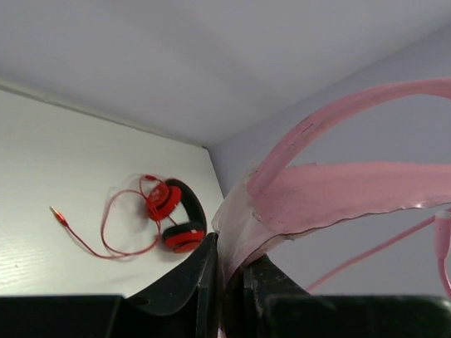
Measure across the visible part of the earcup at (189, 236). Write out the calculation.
True span ≈ 8.4 cm
Edge pixels: (164, 244), (203, 232)
Span in the image = √((203 − 164)² + (244 − 232)²) = 41 px
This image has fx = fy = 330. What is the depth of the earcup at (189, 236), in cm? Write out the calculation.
Depth = focal length × true span ÷ span in the image = 330 × 8.4 ÷ 41 = 67.6 cm
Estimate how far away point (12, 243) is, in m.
0.433
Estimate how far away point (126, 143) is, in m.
0.719
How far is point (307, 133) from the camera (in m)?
0.126
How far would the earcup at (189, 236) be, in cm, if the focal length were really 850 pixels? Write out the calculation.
Depth = focal length × true span ÷ span in the image = 850 × 8.4 ÷ 41 = 174.1 cm
